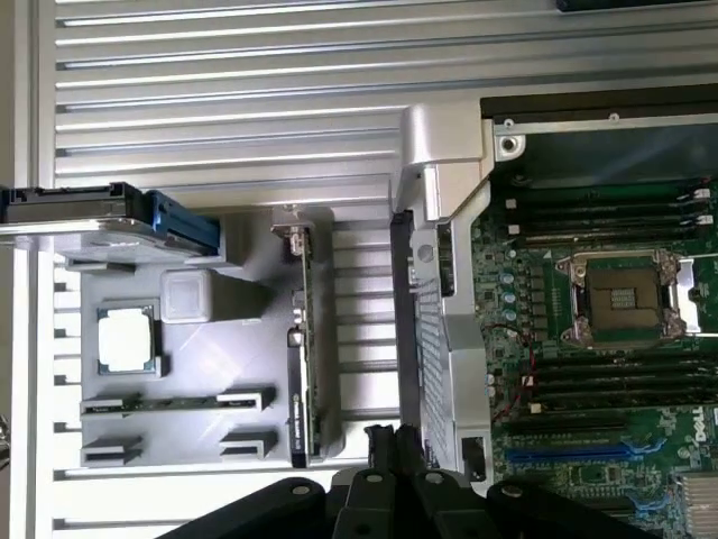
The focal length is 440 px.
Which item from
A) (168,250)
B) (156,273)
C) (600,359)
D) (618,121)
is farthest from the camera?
(156,273)

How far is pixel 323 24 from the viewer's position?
395mm

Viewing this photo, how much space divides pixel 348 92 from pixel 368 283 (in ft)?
0.557

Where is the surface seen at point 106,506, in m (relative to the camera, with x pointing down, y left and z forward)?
(0.197, 0.214, 0.371)

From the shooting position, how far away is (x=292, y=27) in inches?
15.56

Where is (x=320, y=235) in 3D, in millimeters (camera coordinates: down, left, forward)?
(-33, 32, 374)

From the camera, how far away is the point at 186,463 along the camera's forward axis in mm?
359

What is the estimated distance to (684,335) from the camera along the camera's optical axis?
0.338 m

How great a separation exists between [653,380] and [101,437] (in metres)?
0.447

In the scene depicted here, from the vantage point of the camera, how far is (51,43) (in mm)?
403

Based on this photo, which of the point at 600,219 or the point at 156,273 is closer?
the point at 600,219

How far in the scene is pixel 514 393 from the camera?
34.6 cm

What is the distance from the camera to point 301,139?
0.389 meters

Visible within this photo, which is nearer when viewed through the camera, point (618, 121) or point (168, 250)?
point (618, 121)

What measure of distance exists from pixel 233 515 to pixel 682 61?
485 millimetres

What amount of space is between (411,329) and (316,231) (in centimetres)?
11.2

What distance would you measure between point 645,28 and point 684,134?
227 mm

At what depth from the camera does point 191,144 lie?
15.44 inches

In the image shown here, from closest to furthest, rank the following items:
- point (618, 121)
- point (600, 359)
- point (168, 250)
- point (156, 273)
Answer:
point (618, 121), point (168, 250), point (600, 359), point (156, 273)

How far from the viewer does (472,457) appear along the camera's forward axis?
19.8 cm

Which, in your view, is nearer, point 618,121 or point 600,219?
point 618,121

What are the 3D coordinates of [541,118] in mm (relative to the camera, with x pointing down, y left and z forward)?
(-74, -87, 209)

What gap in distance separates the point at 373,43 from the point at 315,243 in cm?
19.0
